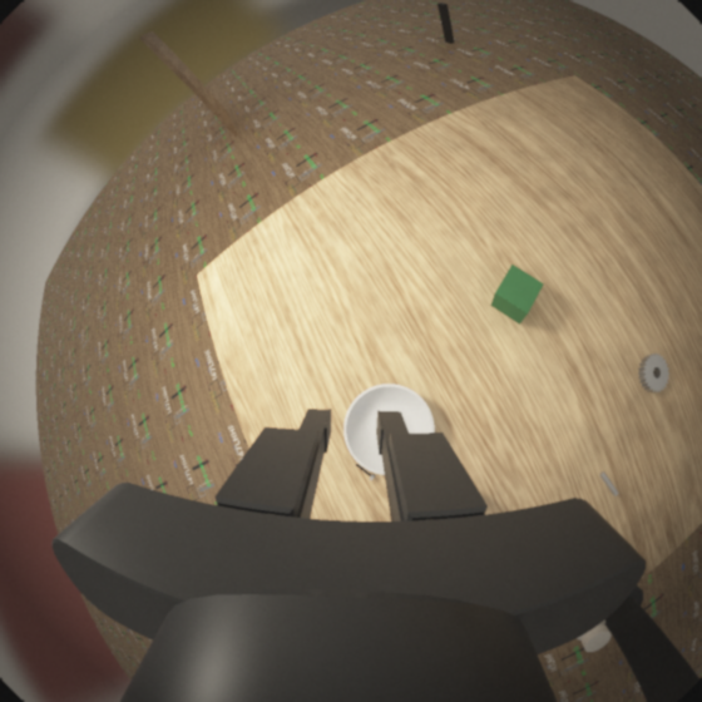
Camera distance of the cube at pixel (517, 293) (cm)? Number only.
30.7
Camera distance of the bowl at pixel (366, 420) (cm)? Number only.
37.9
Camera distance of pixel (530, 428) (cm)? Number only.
31.5
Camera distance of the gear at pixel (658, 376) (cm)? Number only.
24.7
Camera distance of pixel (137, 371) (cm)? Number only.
149.6
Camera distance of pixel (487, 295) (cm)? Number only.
36.3
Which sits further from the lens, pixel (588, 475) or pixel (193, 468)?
pixel (193, 468)
